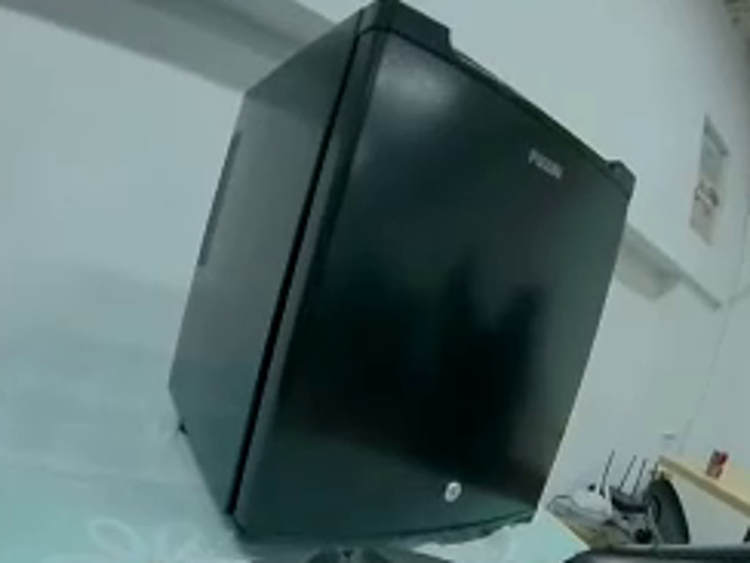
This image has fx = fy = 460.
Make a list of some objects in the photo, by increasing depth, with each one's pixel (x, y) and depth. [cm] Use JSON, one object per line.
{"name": "black mini fridge", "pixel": [398, 296], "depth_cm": 37.4}
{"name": "black office chair", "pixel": [656, 515], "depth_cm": 195.4}

